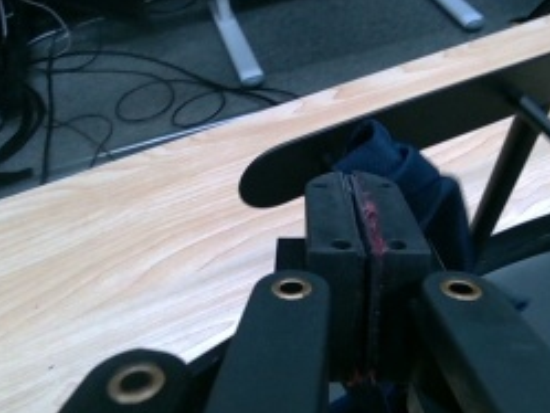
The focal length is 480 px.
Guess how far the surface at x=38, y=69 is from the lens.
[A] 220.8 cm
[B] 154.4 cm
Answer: [B] 154.4 cm
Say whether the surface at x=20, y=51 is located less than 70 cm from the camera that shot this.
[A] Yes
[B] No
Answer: [B] No
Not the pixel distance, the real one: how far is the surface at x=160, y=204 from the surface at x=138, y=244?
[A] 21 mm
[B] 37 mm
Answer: [B] 37 mm
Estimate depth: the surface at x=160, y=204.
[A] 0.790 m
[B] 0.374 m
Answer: [B] 0.374 m
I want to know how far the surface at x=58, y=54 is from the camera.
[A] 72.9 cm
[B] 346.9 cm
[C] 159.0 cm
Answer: [C] 159.0 cm
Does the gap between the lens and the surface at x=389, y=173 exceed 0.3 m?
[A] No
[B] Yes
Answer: [A] No
